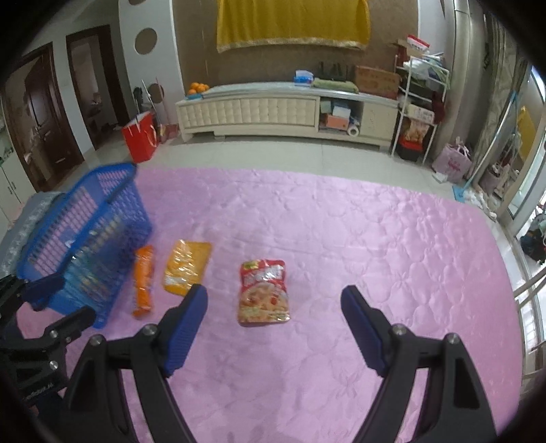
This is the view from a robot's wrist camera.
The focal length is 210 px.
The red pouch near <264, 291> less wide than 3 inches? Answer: yes
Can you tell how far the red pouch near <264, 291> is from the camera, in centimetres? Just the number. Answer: 24.8
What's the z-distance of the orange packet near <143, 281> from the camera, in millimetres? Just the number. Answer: 241
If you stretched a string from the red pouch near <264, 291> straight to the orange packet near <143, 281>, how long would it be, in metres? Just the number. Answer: 0.167
